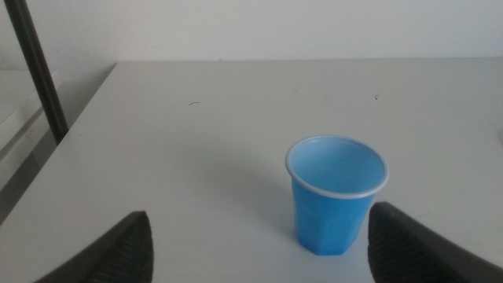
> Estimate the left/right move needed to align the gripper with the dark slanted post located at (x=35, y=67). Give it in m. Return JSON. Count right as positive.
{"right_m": -0.25}
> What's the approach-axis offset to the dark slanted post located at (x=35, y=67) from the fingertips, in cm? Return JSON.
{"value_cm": 31}
